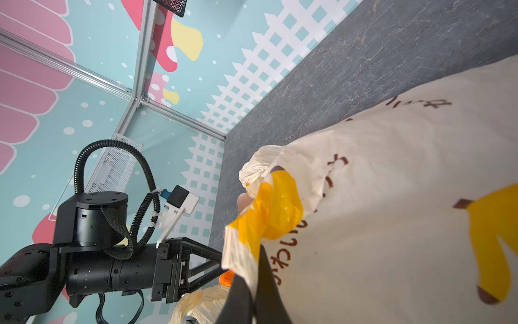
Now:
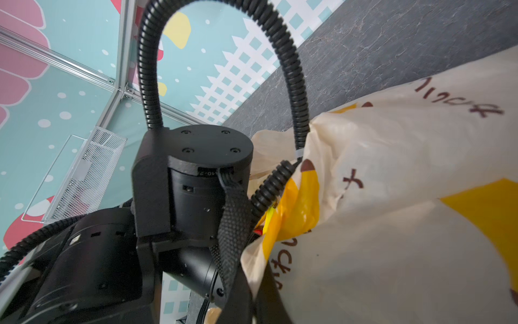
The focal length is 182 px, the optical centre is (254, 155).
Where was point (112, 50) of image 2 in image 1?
[131, 63]
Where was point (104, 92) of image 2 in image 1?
[122, 101]
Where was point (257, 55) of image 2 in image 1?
[264, 65]
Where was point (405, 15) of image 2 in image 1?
[405, 30]
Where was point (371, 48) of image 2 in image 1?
[373, 60]
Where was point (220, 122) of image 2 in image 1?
[229, 128]
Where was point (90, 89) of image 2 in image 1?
[109, 98]
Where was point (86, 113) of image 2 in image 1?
[106, 121]
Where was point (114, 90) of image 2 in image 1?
[131, 99]
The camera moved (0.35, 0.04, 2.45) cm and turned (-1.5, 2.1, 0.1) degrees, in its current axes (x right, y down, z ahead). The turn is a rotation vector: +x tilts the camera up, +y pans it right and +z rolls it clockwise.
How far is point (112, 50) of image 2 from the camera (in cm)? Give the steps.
Same point in image 1: (131, 63)
Lens distortion: small, but non-square pixels can throw off triangulation
Depth by eye ≈ 61.1 cm
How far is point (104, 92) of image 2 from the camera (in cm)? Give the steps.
Same point in image 1: (122, 101)
Lens distortion: small
Without the rotation = (122, 101) rotated by (1.5, -2.1, -0.1) degrees = (110, 94)
Parallax in x = 110 − 104 = 6 px, too small to triangulate
Depth by eye ≈ 69.6 cm
